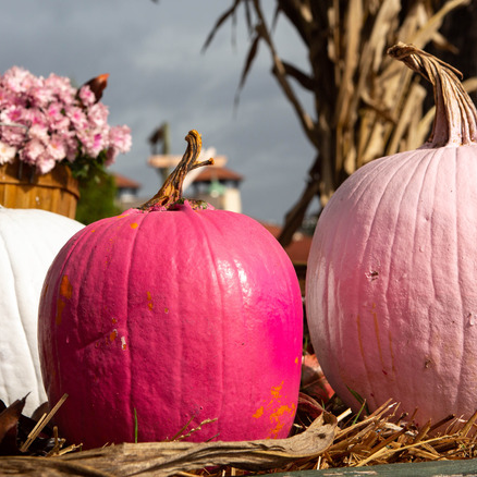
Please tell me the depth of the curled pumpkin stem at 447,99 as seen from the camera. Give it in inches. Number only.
32.6
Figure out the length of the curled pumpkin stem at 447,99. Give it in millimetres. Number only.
114
